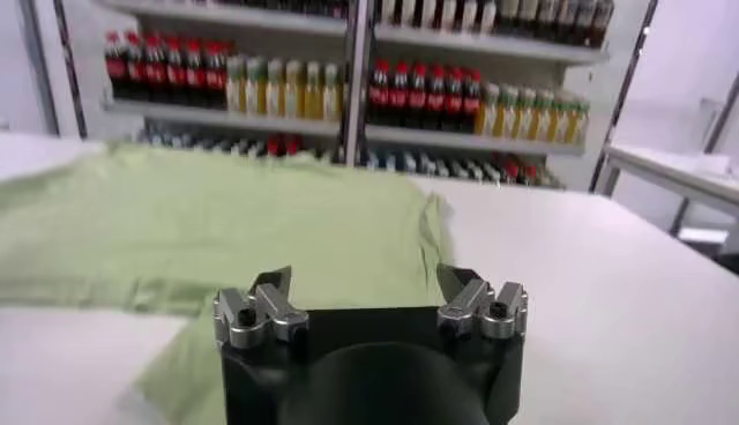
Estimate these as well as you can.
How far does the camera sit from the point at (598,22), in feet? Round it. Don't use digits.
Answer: Four feet
